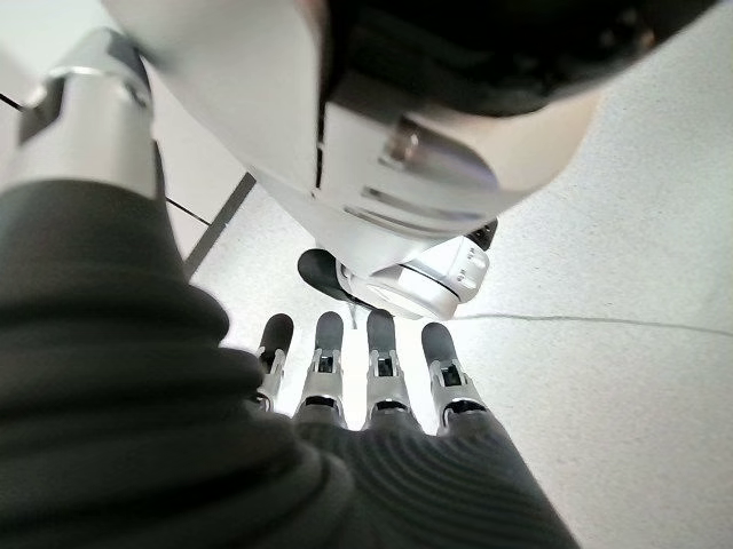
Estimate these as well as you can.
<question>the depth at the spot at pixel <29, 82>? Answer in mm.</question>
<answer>247 mm from the camera.</answer>
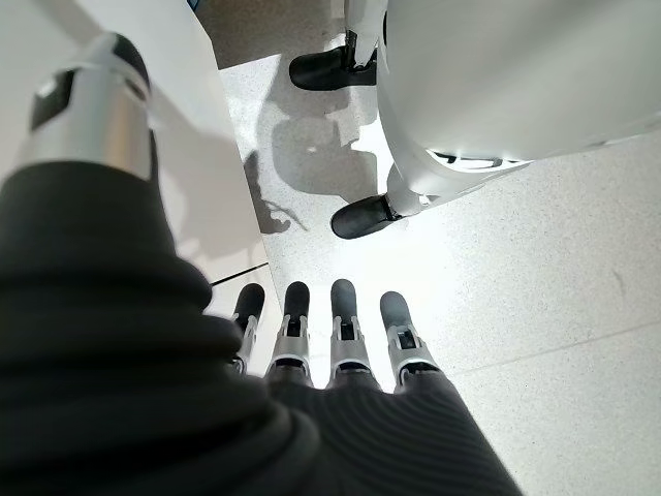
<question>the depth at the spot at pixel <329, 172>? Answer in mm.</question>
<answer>630 mm from the camera.</answer>
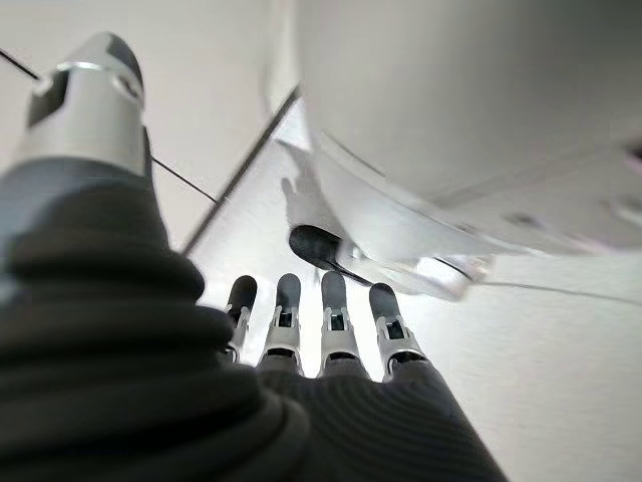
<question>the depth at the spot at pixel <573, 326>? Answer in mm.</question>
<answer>588 mm from the camera.</answer>
